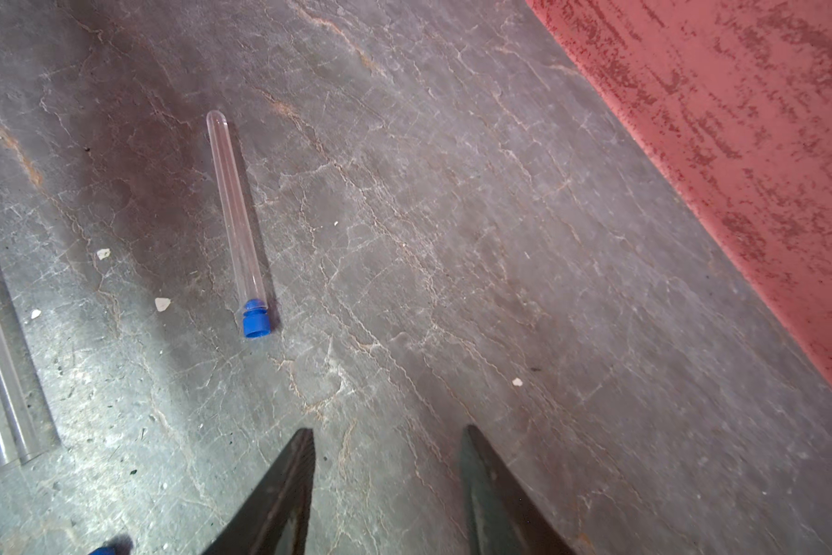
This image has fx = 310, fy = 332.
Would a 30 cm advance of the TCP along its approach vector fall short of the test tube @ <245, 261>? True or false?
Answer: False
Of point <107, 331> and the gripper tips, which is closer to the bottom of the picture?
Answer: The gripper tips
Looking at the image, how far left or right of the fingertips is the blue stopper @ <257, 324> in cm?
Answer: Left: 7.7 cm
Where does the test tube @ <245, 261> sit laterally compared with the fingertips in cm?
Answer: Left: 9.6 cm
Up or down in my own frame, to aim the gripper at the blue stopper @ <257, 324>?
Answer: Down
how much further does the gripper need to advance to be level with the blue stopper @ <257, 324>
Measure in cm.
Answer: 9.1 cm
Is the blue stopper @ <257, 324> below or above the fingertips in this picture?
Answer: Above
